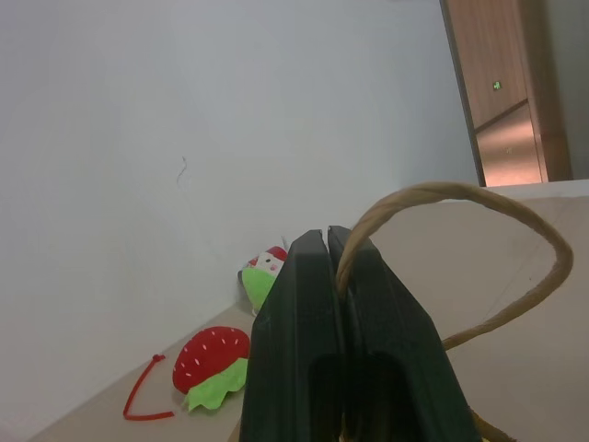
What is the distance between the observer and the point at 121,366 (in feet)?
1.686

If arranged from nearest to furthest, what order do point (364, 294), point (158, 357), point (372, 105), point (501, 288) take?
point (364, 294) → point (501, 288) → point (158, 357) → point (372, 105)

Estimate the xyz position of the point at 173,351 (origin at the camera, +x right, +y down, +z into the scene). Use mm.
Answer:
(-179, 189, 536)

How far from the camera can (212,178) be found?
61.3 centimetres

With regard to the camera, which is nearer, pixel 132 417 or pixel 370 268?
pixel 370 268

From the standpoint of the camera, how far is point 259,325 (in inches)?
2.60

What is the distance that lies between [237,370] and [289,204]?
14.45 inches

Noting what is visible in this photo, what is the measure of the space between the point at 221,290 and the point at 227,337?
0.606 ft

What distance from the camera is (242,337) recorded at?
1.434 feet

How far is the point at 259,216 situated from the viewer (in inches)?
26.09

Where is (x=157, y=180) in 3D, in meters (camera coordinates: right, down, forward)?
(-0.211, -0.067, 0.561)

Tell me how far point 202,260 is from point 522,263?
0.455 metres

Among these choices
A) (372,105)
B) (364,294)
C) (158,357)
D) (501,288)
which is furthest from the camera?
(372,105)

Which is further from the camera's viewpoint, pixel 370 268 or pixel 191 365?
pixel 191 365

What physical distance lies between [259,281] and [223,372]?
0.164 m

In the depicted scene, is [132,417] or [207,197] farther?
[207,197]

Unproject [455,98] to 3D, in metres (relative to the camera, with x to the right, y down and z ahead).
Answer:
(0.479, -0.375, 1.086)

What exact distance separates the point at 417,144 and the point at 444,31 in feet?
1.269

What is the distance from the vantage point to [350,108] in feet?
2.680

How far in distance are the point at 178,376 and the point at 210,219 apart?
0.266 m

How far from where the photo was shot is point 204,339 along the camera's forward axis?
42.9cm

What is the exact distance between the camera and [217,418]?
376 millimetres

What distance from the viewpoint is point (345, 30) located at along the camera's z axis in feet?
2.683
